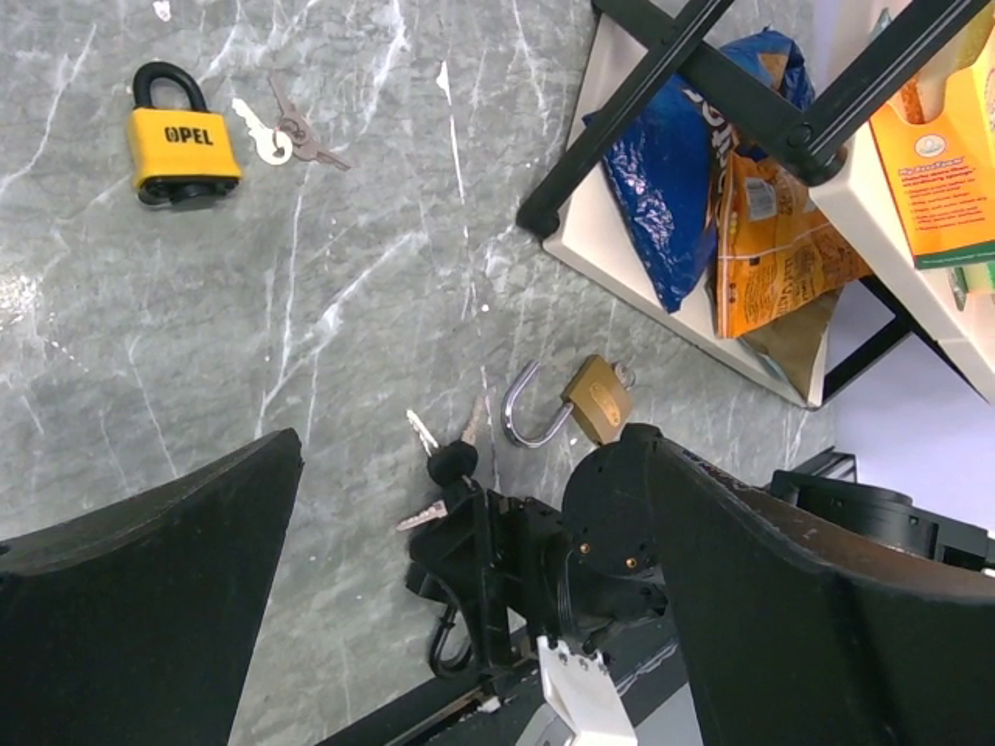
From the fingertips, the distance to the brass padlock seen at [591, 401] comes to 36.6 centimetres.
